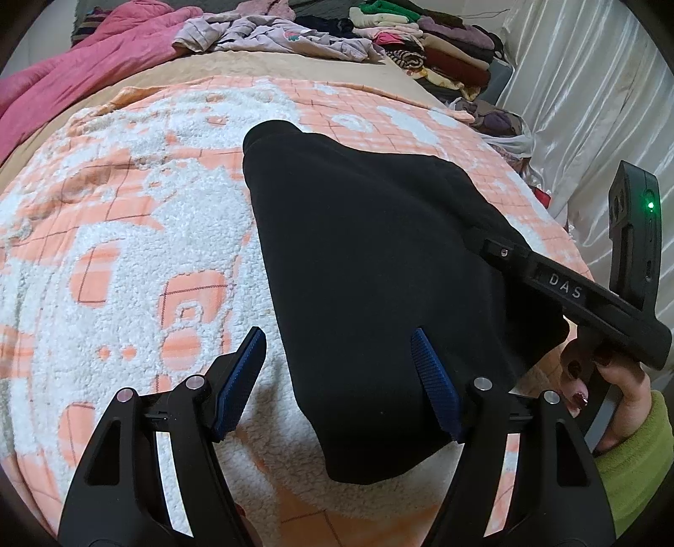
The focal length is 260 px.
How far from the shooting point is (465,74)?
1.139 meters

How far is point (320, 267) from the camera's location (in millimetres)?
137

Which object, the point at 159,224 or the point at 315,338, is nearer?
the point at 315,338

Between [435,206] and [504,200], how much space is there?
0.769 feet

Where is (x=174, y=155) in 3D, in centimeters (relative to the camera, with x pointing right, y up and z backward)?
(-16.6, 11.5, -20.8)

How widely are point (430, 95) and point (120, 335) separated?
2.879 feet

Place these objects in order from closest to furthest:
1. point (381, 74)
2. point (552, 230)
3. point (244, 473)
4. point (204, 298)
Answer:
point (244, 473) → point (204, 298) → point (552, 230) → point (381, 74)

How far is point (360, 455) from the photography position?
98mm

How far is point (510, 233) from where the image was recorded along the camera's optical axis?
18.4cm

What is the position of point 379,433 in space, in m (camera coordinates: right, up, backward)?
(0.019, -0.074, -0.098)

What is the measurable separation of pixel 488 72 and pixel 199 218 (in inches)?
74.34

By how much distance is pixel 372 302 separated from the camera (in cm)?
13.2

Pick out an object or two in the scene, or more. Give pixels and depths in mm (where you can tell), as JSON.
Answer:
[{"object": "folded black garment", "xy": [371, 269], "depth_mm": 140}, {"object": "curtain", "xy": [590, 84]}, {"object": "orange-and-white fleece blanket", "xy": [127, 236], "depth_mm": 153}]

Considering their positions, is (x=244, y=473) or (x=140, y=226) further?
(x=140, y=226)

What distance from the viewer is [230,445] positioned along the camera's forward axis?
0.344 ft

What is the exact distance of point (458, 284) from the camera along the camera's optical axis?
0.502ft

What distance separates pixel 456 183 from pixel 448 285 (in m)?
0.105

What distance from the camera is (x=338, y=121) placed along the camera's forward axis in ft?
1.068
